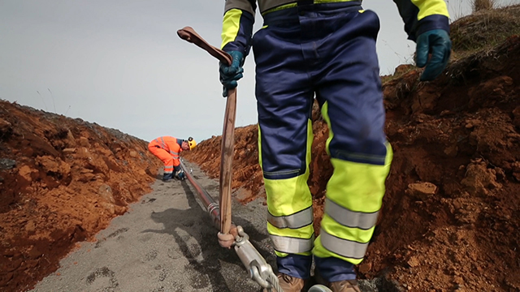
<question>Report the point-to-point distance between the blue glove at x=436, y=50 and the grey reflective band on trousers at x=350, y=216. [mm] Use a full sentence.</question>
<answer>A string stretched from the blue glove at x=436, y=50 to the grey reflective band on trousers at x=350, y=216 would measure 685 mm.</answer>
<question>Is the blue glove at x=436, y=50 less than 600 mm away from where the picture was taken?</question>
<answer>no</answer>
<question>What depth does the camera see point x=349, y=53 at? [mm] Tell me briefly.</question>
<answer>The distance from the camera to point x=349, y=53 is 1088 mm.</answer>
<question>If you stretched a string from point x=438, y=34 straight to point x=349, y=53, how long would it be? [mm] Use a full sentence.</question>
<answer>Measured in 3D, the distance from point x=438, y=34 to point x=349, y=53 is 305 mm.</answer>
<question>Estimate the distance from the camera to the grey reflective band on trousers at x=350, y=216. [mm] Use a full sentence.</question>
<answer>From the look of it, the grey reflective band on trousers at x=350, y=216 is 1032 mm from the camera.</answer>
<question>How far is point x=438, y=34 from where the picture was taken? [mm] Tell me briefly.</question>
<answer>The camera sees point x=438, y=34 at a depth of 990 mm.</answer>
